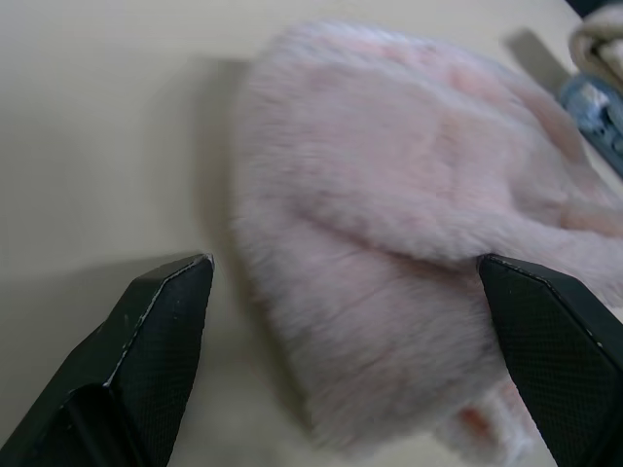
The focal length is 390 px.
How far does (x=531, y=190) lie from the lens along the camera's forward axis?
12.9 cm

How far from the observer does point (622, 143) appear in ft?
1.044

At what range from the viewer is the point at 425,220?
0.312 feet

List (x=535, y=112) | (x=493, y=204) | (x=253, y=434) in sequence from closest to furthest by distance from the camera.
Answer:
1. (x=253, y=434)
2. (x=493, y=204)
3. (x=535, y=112)

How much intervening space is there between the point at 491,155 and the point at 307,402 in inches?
3.59

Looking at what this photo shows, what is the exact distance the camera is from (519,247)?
0.100m

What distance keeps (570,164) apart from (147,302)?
6.27 inches

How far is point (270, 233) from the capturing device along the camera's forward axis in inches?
3.59

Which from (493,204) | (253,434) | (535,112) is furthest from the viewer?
(535,112)

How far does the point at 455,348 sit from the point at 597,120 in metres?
0.334

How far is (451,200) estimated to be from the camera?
10.6cm

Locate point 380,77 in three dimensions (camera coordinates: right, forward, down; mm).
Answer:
(19, 108, -45)

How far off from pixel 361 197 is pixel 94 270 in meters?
0.063

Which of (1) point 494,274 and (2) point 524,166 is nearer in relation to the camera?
(1) point 494,274

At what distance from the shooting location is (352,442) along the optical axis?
8.5 centimetres

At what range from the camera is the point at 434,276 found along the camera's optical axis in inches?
3.77

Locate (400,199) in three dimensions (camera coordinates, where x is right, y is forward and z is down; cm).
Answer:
(2.2, 9.5, -0.9)

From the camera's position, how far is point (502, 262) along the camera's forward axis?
0.087 meters

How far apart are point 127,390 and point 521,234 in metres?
0.099

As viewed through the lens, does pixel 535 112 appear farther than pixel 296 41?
Yes

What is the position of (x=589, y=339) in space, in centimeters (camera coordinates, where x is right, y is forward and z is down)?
(4.5, 6.2, 1.7)

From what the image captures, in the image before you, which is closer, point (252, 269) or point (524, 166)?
point (252, 269)

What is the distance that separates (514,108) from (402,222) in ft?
0.274
